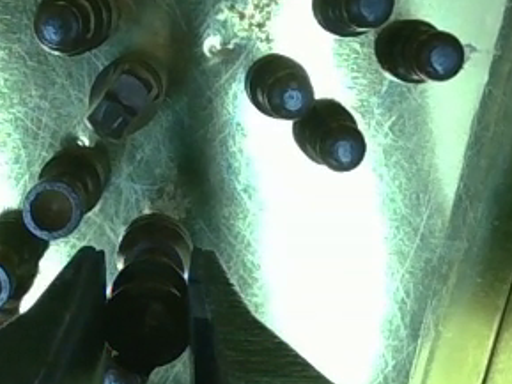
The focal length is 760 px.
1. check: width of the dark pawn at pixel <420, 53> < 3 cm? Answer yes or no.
Yes
